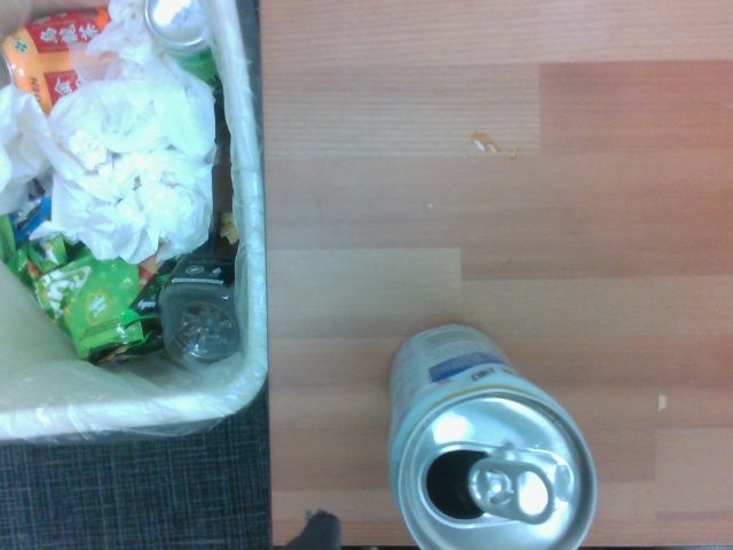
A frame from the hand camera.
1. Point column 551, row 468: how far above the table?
About 14.8 centimetres.
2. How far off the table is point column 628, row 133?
About 0.0 centimetres.
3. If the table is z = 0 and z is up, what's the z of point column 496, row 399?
About 14.3 centimetres.
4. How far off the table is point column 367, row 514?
About 0.0 centimetres.
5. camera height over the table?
About 33.2 centimetres.
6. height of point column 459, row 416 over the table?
About 14.3 centimetres.
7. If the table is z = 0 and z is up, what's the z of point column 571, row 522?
About 14.3 centimetres.
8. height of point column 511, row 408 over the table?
About 14.4 centimetres.
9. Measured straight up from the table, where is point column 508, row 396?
About 14.3 centimetres.
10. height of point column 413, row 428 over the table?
About 14.2 centimetres.
